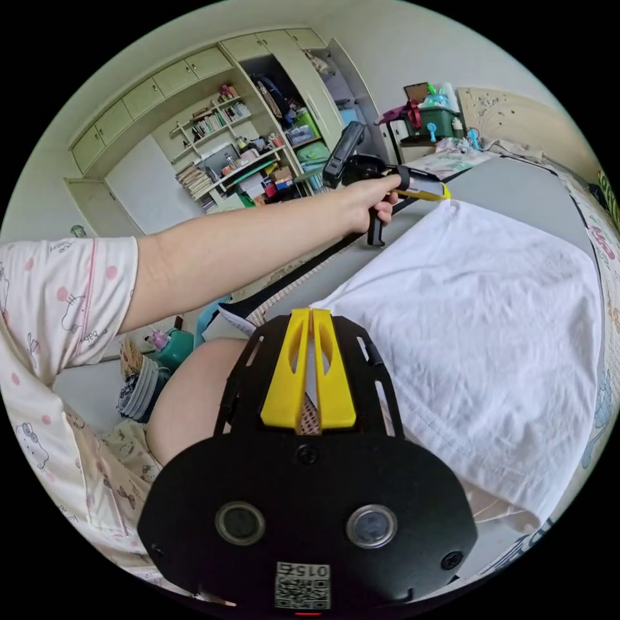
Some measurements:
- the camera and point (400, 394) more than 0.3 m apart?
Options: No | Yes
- No
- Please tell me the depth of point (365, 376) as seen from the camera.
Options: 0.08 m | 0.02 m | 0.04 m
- 0.08 m
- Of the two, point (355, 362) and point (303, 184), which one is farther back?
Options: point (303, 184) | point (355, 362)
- point (303, 184)
